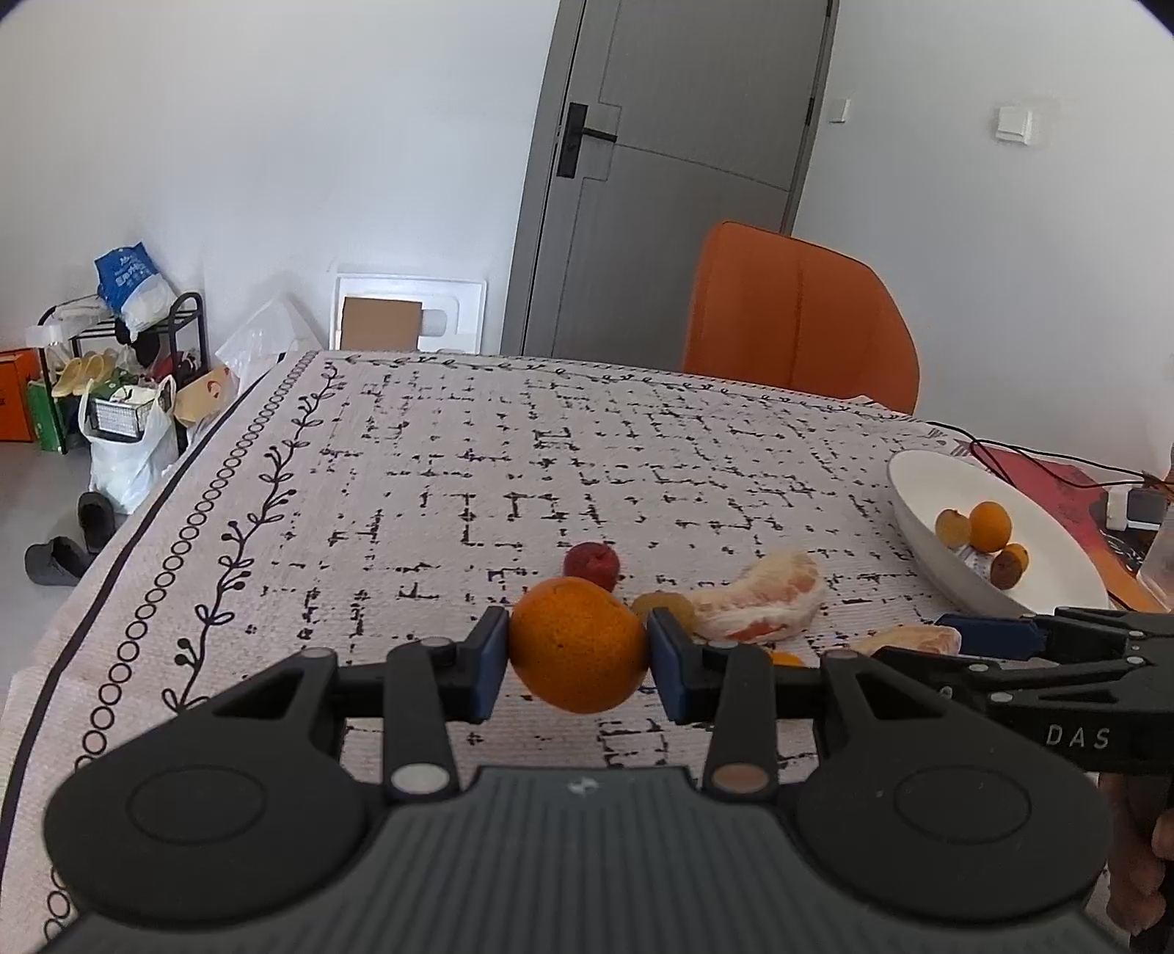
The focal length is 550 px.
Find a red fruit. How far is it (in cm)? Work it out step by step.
Position in the image: (588, 561)
Endpoints: (567, 553), (619, 572)
Apparent size = √((619 − 567)² + (572 − 553)²) = 55 px
True size ≈ 2.3 cm
Distance from the camera = focal length × true size / apparent size = 550 × 2.3 / 55 = 23.0 cm
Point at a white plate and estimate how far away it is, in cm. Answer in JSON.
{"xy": [927, 481], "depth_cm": 35.6}
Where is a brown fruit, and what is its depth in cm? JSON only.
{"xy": [988, 518], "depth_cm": 31.1}
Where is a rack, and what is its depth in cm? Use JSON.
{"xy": [185, 312], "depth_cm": 129.4}
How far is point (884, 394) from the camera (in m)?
0.809
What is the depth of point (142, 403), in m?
1.087
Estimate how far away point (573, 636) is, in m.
0.128
